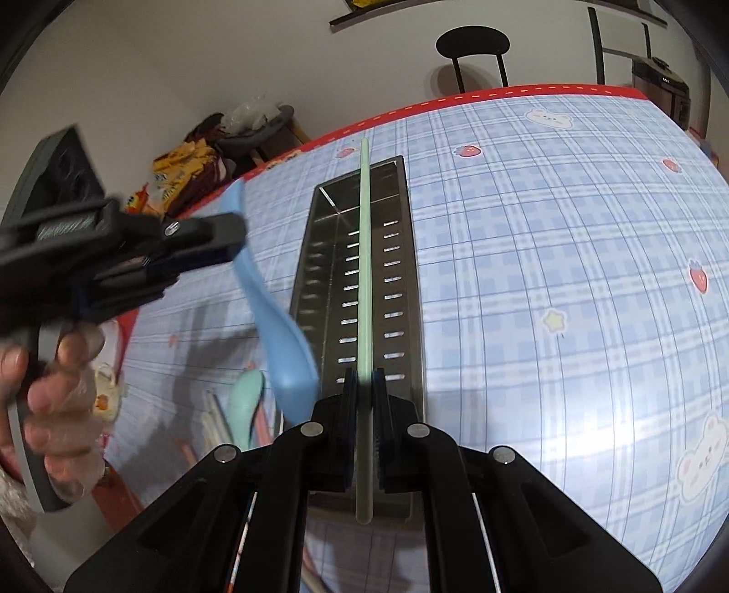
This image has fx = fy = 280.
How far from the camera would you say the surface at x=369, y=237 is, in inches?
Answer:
6.1 inches
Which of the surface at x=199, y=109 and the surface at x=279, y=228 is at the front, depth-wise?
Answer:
the surface at x=279, y=228
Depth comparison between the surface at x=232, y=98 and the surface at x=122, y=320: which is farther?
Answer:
the surface at x=232, y=98
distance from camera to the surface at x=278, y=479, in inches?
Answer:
2.2 inches
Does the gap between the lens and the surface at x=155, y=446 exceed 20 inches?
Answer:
no
